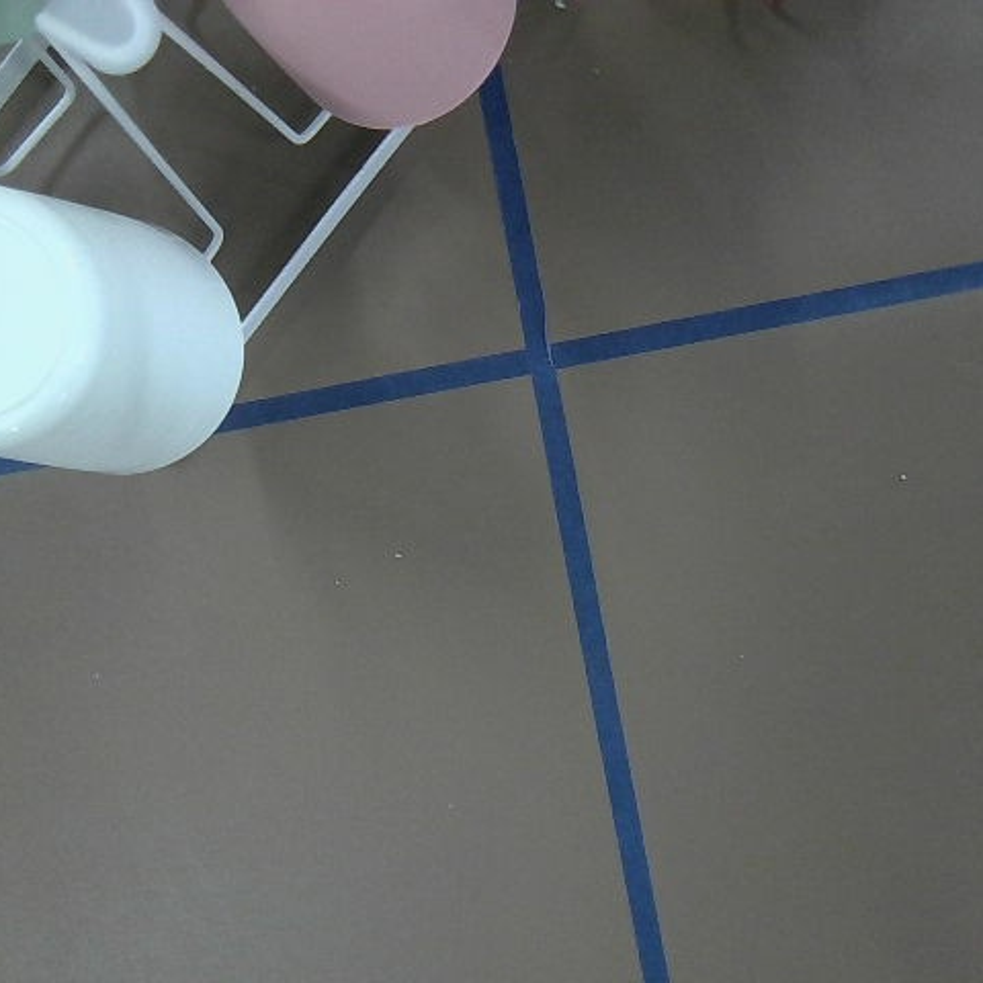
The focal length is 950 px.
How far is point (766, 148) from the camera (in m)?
0.352
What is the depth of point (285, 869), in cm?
37.2
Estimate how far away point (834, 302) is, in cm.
35.4
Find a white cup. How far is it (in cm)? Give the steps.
Position in the image: (23, 326)
Endpoints: (12, 456), (72, 203)
Size in pixels = sqrt((72 - 12)**2 + (456 - 203)**2) = 260 px
True size ~ 5.9 cm
Distance = focal length * true size / size in pixels = 950 * 5.9 / 260 = 21.6 cm
